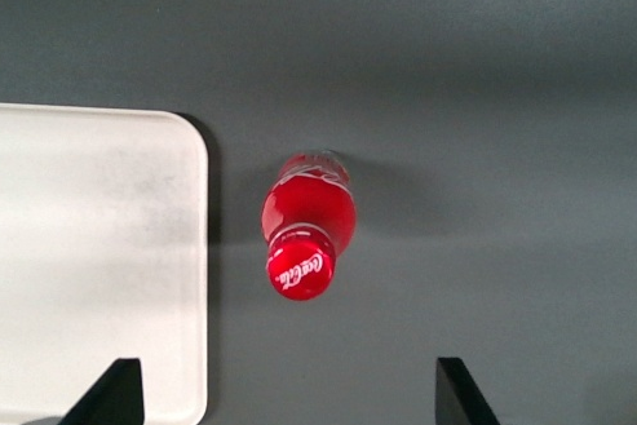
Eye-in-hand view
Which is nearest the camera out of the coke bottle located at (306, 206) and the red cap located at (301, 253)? the red cap
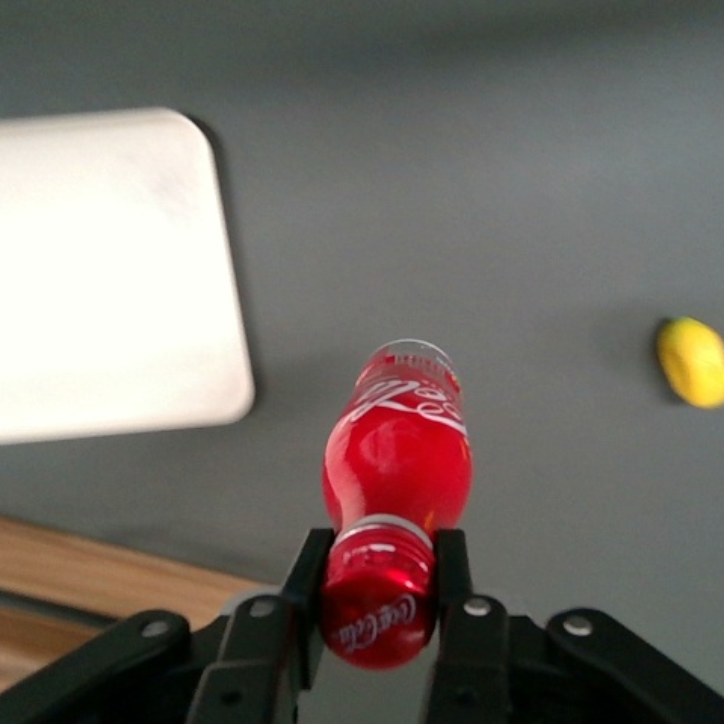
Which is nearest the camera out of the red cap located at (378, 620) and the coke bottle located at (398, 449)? the red cap
